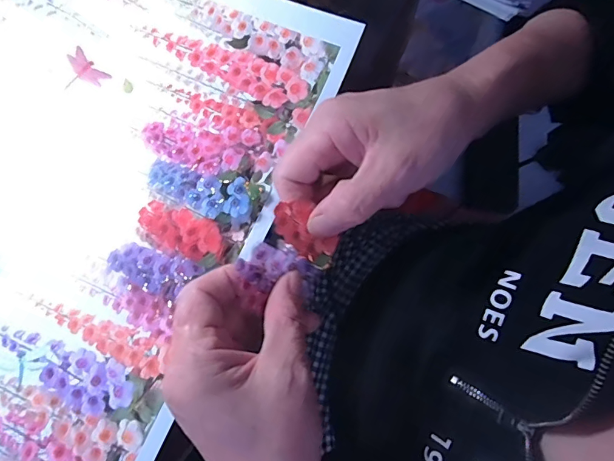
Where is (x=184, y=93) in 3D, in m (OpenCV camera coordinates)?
(-0.091, -0.102, 0.328)

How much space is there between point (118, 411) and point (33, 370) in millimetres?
61

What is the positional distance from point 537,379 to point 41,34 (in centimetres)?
40.4

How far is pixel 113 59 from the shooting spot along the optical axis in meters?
0.333

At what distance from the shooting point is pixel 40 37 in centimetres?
33.6

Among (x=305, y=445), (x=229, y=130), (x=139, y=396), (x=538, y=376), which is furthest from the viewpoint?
(x=229, y=130)

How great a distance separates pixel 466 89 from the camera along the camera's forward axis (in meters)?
0.228

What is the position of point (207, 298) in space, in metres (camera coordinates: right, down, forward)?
(-0.048, 0.033, 0.214)

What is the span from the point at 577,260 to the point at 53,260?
321 mm

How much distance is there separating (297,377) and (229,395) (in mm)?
31

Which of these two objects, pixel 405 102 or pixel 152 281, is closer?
pixel 405 102

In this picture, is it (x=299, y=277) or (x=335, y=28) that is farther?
(x=335, y=28)

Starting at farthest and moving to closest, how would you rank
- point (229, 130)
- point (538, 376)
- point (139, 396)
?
1. point (229, 130)
2. point (139, 396)
3. point (538, 376)

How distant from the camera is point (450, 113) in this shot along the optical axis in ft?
0.724

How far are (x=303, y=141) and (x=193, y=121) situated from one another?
0.418 feet

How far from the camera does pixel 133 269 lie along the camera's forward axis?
29.3 cm

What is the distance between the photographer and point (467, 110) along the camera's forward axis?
0.227 metres

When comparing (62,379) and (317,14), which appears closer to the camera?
(62,379)

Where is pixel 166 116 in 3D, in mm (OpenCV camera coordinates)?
(-103, -83, 323)

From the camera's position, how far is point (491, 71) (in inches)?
9.09

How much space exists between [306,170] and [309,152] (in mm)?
11

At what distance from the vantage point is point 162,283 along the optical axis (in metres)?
0.290

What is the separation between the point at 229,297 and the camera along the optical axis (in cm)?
22.3
